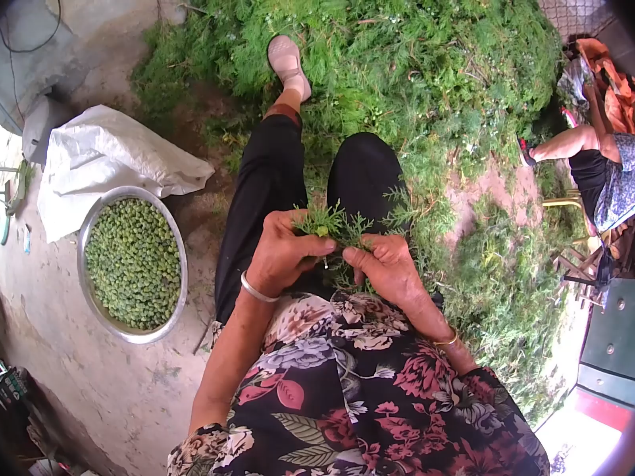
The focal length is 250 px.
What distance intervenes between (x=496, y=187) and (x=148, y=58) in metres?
1.547

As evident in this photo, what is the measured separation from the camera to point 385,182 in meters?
0.395

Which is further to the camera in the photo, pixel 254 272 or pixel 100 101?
pixel 100 101

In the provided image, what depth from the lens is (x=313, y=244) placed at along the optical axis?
28.3 centimetres

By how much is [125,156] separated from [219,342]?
567 millimetres

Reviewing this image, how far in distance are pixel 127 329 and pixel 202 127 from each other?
0.709 m

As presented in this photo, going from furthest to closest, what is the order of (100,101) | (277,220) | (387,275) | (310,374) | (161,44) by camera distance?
(100,101)
(161,44)
(277,220)
(387,275)
(310,374)

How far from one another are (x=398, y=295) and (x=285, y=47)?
694mm

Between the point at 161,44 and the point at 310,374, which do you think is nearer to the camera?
the point at 310,374

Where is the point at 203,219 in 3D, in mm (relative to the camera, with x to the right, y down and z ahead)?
(-357, -57, 703)

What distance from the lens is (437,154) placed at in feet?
2.448

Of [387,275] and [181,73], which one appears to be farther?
[181,73]

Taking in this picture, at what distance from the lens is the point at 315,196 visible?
0.725 m

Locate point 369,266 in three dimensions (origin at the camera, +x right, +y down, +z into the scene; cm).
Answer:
(6.0, 3.3, 27.7)

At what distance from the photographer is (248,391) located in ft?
0.653

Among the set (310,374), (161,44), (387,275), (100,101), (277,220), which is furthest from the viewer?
(100,101)

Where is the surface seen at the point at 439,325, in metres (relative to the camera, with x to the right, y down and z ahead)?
(0.159, 0.115, 0.276)

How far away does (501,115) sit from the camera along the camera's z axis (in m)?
0.652

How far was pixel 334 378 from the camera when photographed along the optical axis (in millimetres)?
196

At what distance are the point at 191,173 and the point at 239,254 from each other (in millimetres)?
450

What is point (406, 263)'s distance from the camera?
0.267 m

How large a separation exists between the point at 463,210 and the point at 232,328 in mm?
835

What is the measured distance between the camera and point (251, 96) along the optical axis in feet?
2.107
